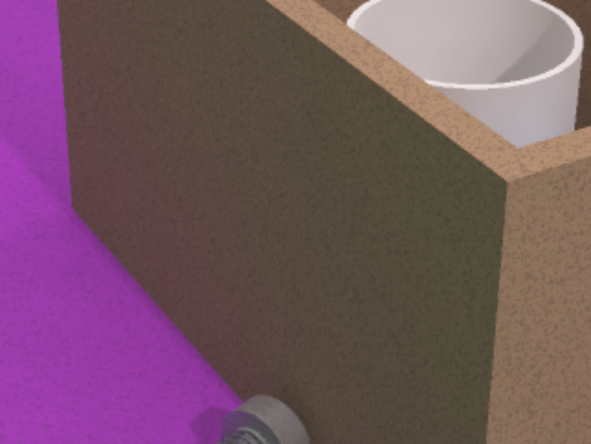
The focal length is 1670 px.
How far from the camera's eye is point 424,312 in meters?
0.479

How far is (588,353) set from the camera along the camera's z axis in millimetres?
473

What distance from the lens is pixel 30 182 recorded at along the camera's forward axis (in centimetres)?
75.0

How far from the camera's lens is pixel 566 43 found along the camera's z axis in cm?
63.5

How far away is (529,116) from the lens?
598 millimetres

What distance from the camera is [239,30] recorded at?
0.536 metres

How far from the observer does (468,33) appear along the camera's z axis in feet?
2.194

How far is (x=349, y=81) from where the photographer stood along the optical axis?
48.1 cm

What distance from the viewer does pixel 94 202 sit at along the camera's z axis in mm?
704
